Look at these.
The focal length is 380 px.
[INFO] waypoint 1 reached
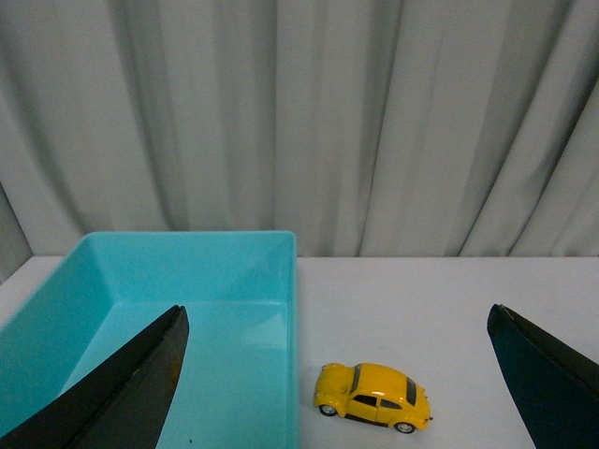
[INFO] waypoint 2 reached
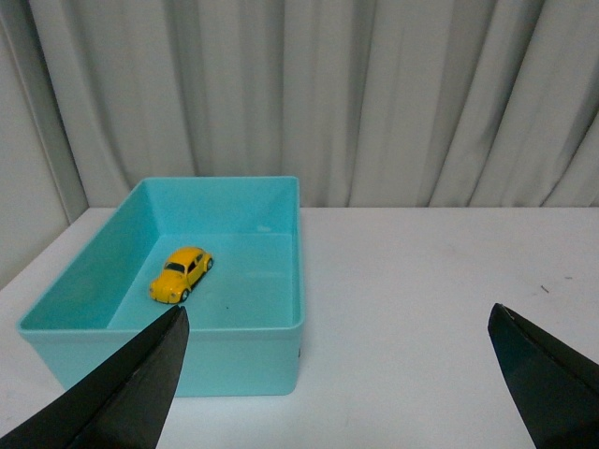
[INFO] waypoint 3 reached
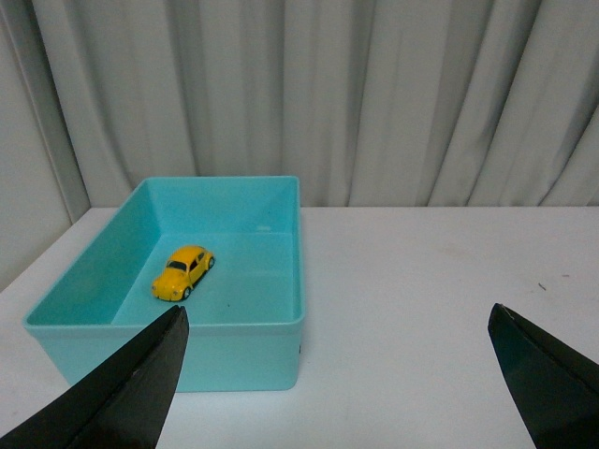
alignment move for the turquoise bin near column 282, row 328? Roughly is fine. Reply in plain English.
Relative to where the gripper currently aims, the turquoise bin near column 282, row 328 lies 0.02m to the left and 0.15m down.
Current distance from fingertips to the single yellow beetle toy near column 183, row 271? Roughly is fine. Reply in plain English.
The single yellow beetle toy near column 183, row 271 is located 0.39m from the end effector's fingertips.
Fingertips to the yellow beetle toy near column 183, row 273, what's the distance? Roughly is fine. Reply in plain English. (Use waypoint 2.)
The Euclidean distance from the gripper fingertips to the yellow beetle toy near column 183, row 273 is 0.39m.
